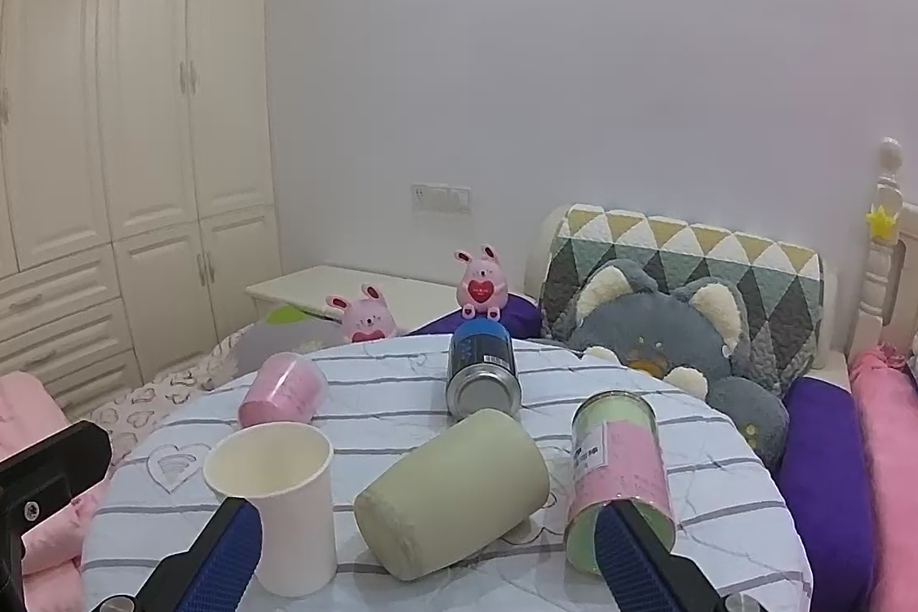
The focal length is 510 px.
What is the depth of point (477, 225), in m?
1.507
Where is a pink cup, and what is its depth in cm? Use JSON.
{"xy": [287, 392], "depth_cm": 40.6}
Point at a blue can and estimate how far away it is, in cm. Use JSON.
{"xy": [482, 365], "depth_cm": 41.9}
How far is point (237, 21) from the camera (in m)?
1.663
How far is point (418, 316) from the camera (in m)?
1.448
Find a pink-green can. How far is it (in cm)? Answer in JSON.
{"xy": [614, 428], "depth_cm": 31.2}
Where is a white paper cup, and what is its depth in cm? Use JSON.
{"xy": [273, 465], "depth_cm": 28.8}
